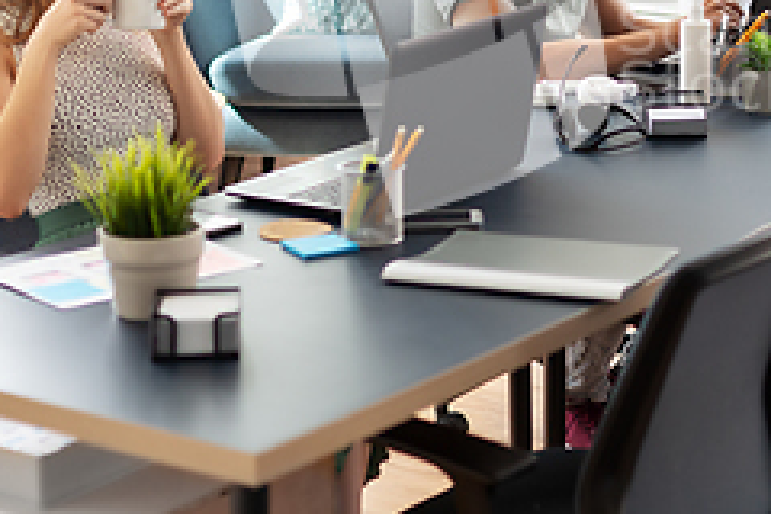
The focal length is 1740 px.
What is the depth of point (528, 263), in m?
1.99
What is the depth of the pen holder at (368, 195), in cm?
209.8
